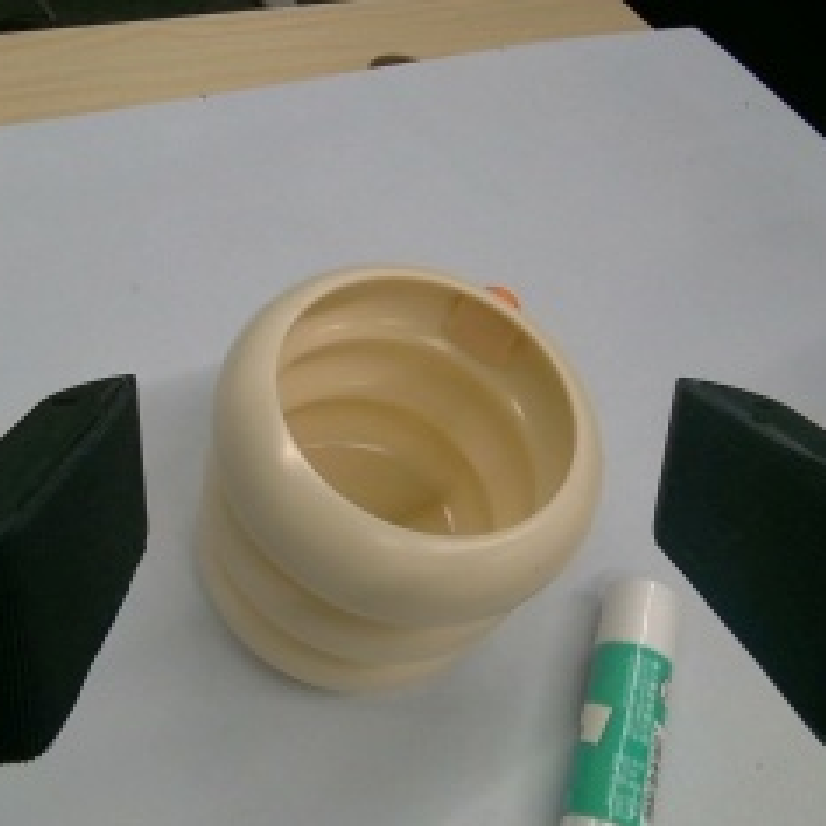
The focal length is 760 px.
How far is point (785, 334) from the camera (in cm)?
37.5
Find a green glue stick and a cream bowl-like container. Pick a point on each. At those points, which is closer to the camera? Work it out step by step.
Green glue stick: pixel (624, 715), depth ≈ 23.4 cm
Cream bowl-like container: pixel (400, 477), depth ≈ 27.1 cm
Depths: 23.4 < 27.1
Answer: green glue stick
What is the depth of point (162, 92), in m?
0.391
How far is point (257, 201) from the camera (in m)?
0.341
